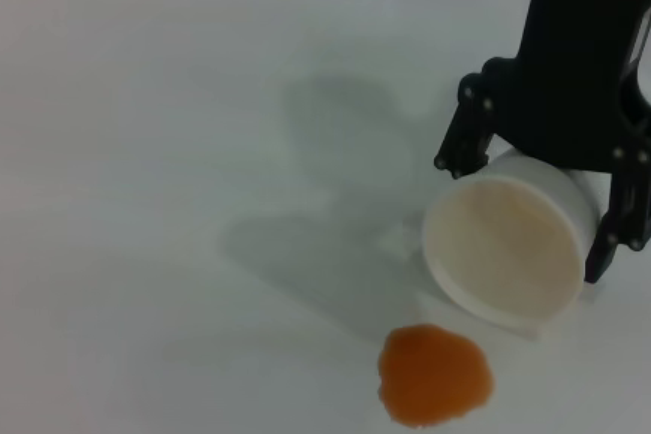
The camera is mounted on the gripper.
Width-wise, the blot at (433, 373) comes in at 4.8 centimeters.
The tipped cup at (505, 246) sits 40.2 centimeters from the camera.
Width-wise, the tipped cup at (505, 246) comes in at 7.3 centimeters.
